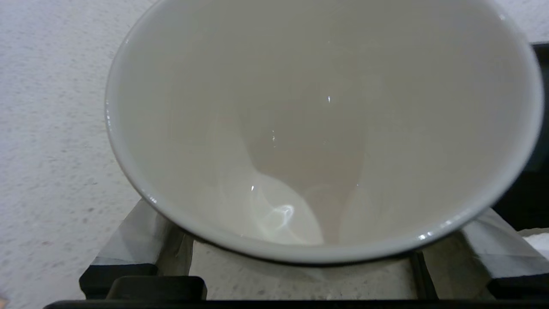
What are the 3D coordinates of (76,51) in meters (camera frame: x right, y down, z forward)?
(-0.190, -0.102, 0.265)

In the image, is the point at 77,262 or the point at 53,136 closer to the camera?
the point at 77,262

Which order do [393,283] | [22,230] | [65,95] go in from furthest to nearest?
[65,95] > [22,230] > [393,283]

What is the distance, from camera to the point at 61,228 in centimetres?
18.2

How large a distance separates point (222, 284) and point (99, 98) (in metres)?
0.186

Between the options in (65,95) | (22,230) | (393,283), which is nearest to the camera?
(393,283)

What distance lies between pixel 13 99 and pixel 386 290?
32.9 centimetres

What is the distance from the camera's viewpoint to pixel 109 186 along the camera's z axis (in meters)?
0.193

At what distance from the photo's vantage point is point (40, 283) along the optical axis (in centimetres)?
16.7

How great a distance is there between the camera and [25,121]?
0.755 feet

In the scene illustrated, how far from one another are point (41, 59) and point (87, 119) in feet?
0.345

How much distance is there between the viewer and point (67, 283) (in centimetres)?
16.5

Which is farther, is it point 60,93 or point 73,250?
point 60,93

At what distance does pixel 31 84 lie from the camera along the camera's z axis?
25.1 cm

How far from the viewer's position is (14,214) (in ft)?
0.624

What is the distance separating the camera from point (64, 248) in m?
0.175

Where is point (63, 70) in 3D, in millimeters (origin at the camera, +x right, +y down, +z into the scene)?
(-194, -81, 254)

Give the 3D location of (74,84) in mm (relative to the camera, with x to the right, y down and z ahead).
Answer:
(-177, -65, 244)

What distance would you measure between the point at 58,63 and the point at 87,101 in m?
0.067

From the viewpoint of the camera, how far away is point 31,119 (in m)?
0.230

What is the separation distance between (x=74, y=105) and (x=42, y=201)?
0.084 metres

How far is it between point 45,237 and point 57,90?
0.134 meters

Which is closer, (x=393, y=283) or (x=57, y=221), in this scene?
(x=393, y=283)
